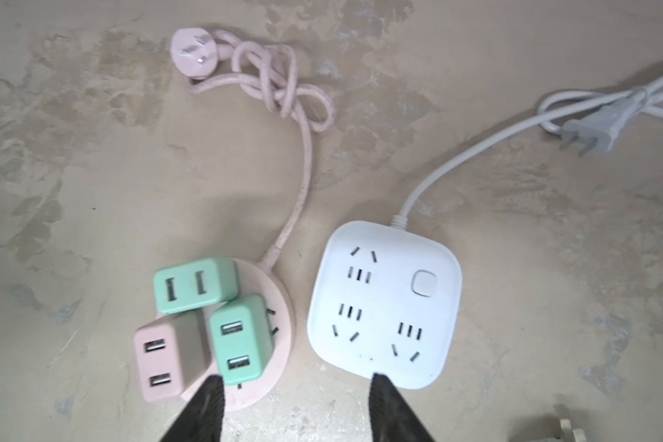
[request] To tap the white square power strip at x=385, y=303 on the edge farthest from the gripper, which edge should the gripper aim for, left or right as seen by the camera?
A. left B. right
[reply] B
[request] Seen from the camera, in which direction would pushing the pink round power strip at x=284, y=332 sideways first bring it nearer to the pink adapter at x=168, y=360: left or right?
A. left B. right
[reply] A
[request] If this picture were rotated 180 degrees, would the white square power strip at x=385, y=303 end up to the right or left of the pink round power strip at x=284, y=332?
A. right B. left
[reply] B
[request] Which of the gripper's sides, left or right, faces the pink adapter at x=168, y=360 from the wrist camera's view?
A. left B. right
[reply] A
